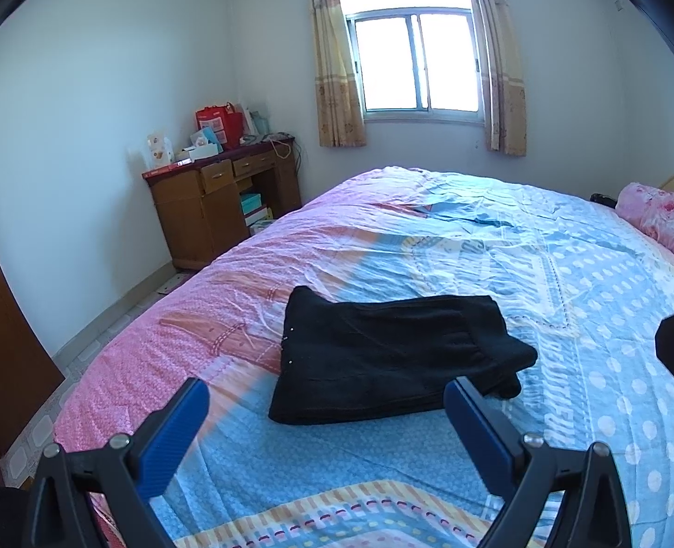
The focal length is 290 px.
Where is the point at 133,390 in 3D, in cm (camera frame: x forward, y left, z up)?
(26.9, 25.8, -14.2)

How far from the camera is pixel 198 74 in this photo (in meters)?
1.842

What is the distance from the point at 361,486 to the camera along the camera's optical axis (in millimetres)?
188

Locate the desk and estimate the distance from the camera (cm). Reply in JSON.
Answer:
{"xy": [213, 205], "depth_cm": 168.0}

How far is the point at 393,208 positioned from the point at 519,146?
1697 mm

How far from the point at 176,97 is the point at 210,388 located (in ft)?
8.036

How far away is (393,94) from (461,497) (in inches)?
101.09

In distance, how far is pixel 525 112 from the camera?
5.046ft

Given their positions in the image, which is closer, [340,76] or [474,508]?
[474,508]

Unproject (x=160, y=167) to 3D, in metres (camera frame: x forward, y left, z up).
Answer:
(1.615, 1.215, 0.779)

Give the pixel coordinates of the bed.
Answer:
[589,279]

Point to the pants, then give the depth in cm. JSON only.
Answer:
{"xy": [394, 358], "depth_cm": 29.3}

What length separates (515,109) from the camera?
5.014ft

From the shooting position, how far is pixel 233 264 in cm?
54.1

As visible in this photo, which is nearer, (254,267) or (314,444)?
(314,444)

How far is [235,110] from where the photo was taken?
2145 millimetres

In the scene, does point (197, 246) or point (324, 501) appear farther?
point (197, 246)

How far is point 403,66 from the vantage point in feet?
6.137

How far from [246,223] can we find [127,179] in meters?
1.003

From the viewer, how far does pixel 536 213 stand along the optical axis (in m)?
0.799
